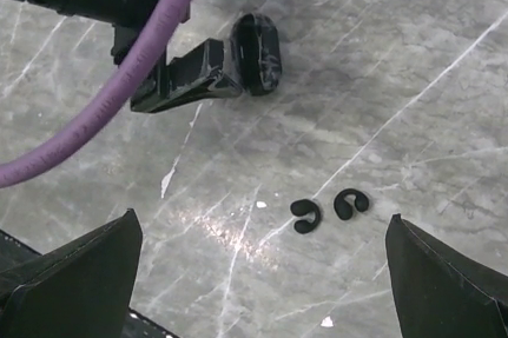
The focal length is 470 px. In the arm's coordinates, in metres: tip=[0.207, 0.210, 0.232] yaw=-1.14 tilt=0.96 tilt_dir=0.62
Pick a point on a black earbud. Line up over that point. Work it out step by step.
Black earbud: at (343, 209)
Spot straight below the gripper: (347, 210)
Offset right in the image ≈ -0.004 m
Offset up in the image ≈ 0.002 m
Image right, in the arm's axes = (cos(yaw), sin(yaw)) = (cos(-1.14), sin(-1.14)) = (0.418, -0.909)
Image up, in the arm's axes = (-sin(yaw), cos(yaw)) = (0.909, 0.418)
Move = offset right · image right + offset up · image up = -0.004 · (0.418, -0.909) + 0.002 · (0.909, 0.418) = (0.000, 0.004) m
Goal = tip + move = (0.207, 0.210) + (0.000, 0.004) = (0.207, 0.214) m
Distance to move = √(0.000² + 0.004²) = 0.004 m
Lined up before moving (within 0.02 m)? 0.004 < 0.02, so yes
